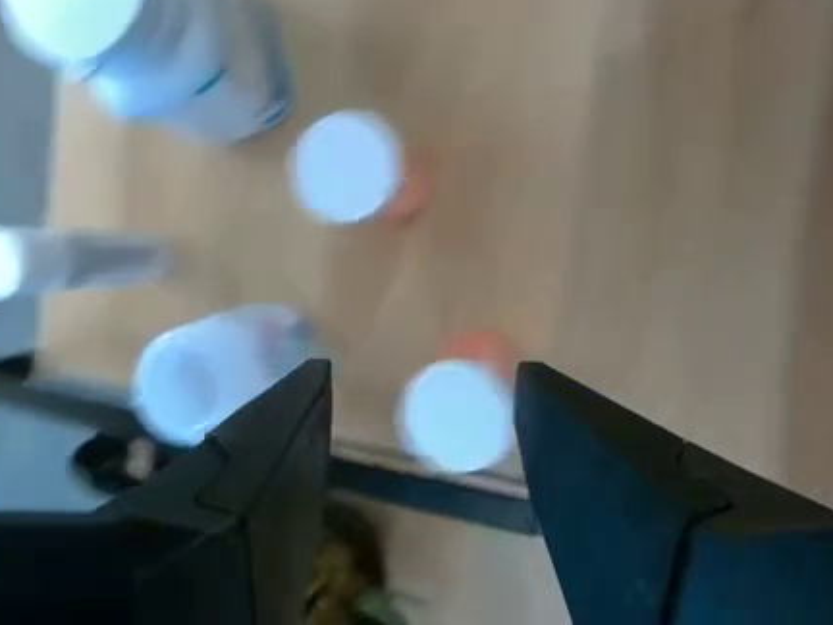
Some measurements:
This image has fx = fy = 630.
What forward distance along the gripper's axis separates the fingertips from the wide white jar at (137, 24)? 54 millimeters.
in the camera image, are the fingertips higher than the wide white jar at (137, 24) No.
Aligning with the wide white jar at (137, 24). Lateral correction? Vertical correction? Left 64 millimeters, up 62 millimeters.
